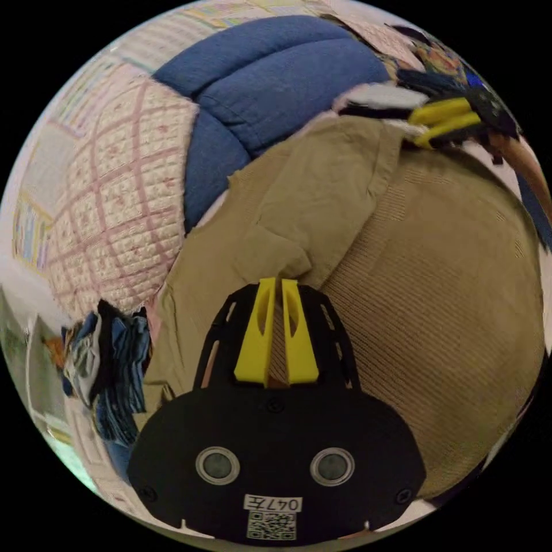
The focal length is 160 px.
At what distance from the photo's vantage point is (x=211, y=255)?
616 mm

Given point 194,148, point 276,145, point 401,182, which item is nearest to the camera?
point 401,182

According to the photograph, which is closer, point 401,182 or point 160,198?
point 401,182

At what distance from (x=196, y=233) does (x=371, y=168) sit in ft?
2.492

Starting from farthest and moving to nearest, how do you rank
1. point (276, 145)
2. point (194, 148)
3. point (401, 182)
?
point (276, 145) → point (194, 148) → point (401, 182)

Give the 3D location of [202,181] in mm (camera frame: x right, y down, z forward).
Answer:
(-359, -466, 625)

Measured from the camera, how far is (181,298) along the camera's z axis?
62.8 cm

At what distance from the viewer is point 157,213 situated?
574 mm

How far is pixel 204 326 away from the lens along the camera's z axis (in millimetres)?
521

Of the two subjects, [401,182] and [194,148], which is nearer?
[401,182]

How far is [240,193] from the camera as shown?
2.179 feet

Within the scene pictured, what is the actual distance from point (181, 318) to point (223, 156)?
779 mm

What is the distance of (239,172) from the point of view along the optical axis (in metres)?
0.681

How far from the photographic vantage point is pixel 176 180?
1.775ft

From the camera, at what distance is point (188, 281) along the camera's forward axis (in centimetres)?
63.1

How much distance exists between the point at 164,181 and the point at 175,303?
21.71 inches

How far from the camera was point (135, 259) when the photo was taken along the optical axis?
0.623 m

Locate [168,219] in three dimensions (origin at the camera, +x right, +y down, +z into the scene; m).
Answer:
(-0.517, -0.290, 0.619)

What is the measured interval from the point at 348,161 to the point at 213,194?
0.630 meters

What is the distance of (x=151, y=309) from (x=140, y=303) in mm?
110

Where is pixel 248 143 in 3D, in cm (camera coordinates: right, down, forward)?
(-15.8, -71.4, 64.7)

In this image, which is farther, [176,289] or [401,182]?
[176,289]

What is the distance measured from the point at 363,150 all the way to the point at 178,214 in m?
0.802
